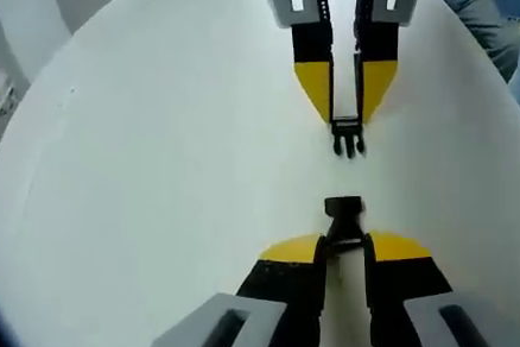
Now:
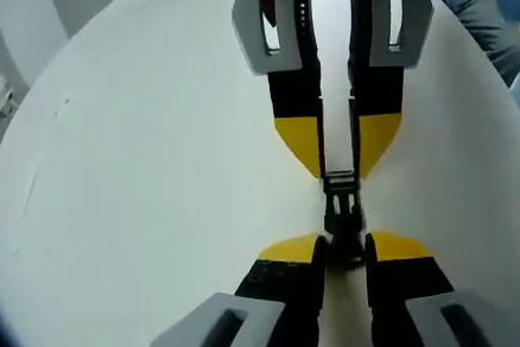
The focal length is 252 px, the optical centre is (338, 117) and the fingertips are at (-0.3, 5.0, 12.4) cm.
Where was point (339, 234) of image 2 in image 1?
[339, 218]
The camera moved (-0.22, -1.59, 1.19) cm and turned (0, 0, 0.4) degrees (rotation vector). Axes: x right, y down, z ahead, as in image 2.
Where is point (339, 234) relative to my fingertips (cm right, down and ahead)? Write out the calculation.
Same point in image 1: (339, 218)
Lens distortion: too large to triangulate
Estimated depth ≈ 12.3 cm
Right of the camera ≈ 0.1 cm
Down from the camera ≈ 6.1 cm
Offset = (right, down, depth) - fingertips = (0.1, 6.1, 12.3) - (-0.3, 5.0, 12.4) = (0.4, 1.1, -0.1) cm
If I closed now, would that point be between the fingertips? maybe
